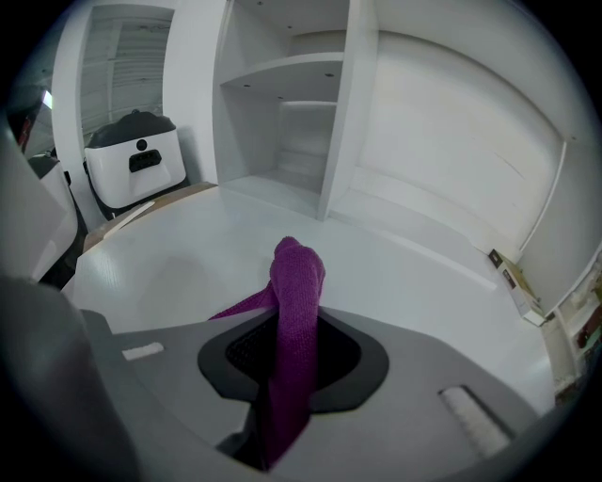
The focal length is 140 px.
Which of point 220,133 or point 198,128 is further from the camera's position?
point 198,128

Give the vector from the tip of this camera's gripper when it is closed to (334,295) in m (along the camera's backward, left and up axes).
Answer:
(-0.030, -0.043, -0.007)

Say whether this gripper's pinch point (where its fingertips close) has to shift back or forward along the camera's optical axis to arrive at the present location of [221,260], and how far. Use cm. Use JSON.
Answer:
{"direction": "forward", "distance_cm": 4.7}

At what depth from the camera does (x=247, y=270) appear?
0.148 m

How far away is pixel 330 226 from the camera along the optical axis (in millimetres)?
240

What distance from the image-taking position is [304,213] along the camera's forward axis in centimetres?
25.7

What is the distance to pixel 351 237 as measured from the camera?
221 millimetres

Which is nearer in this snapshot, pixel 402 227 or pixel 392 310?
pixel 392 310

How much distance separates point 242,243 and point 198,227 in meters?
0.086

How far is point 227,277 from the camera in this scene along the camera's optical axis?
137 mm

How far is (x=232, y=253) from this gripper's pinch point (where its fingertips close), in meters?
0.100

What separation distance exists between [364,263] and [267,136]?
43.7cm

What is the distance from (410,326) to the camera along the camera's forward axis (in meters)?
0.110

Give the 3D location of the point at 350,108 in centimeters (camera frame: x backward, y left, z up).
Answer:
(-15.0, -7.0, 17.5)

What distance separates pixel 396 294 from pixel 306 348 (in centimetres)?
13.1

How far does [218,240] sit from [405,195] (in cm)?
45.2

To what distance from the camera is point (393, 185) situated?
1.116 ft

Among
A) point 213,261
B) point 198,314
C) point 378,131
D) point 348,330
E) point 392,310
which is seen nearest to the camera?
point 348,330

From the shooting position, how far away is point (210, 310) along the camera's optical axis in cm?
10.7

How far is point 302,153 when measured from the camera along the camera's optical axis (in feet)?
1.389

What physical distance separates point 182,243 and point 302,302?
7.21 inches

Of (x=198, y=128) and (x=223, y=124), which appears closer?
(x=223, y=124)

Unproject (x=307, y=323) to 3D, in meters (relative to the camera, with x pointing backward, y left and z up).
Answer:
(-0.078, -0.005, -0.052)

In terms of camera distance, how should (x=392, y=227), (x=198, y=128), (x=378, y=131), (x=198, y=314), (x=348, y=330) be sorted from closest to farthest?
(x=348, y=330) → (x=198, y=314) → (x=392, y=227) → (x=378, y=131) → (x=198, y=128)

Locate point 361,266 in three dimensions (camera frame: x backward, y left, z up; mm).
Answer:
(-172, -80, -39)

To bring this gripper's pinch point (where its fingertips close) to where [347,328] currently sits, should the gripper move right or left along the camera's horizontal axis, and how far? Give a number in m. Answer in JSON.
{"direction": "right", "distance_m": 0.034}

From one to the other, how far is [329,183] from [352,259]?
11.7 centimetres
